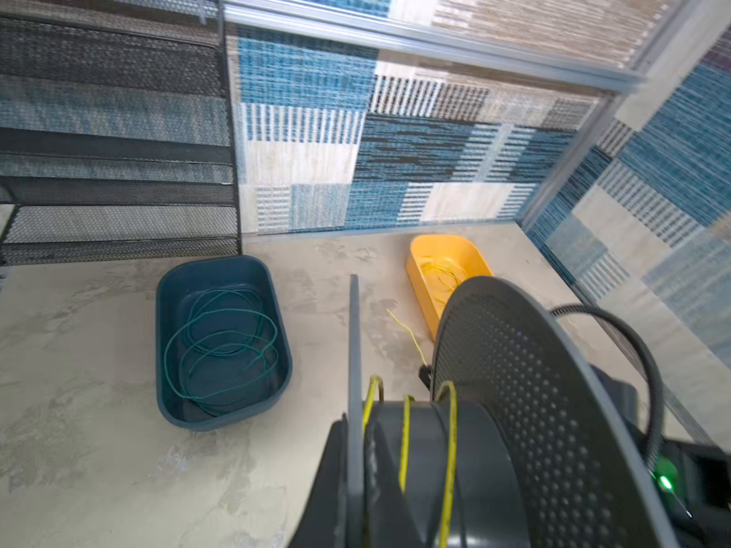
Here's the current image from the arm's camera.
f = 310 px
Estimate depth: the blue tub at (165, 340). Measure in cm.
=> 42.7 cm
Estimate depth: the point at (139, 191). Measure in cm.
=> 51.0 cm
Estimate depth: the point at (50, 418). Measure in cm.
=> 38.3 cm
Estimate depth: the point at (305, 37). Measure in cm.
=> 43.9 cm
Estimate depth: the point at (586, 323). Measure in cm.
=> 71.3 cm
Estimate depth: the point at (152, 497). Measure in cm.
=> 36.4 cm
